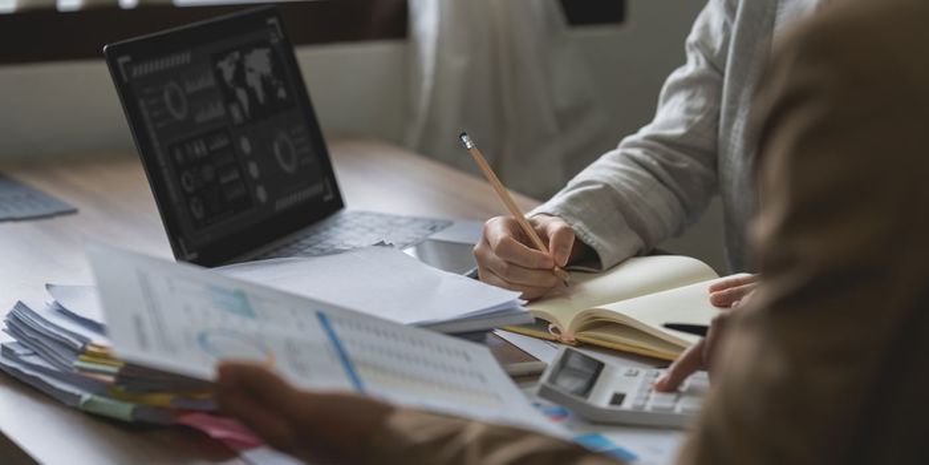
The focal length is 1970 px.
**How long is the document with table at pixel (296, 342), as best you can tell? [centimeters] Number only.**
31.4

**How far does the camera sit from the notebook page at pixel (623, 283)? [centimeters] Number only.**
168.9

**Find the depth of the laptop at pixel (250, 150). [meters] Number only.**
1.895

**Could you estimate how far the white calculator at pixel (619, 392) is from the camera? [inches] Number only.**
57.3

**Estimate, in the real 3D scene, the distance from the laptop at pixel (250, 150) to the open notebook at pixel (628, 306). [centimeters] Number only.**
47.5

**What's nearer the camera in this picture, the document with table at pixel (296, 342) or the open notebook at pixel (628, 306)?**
document with table

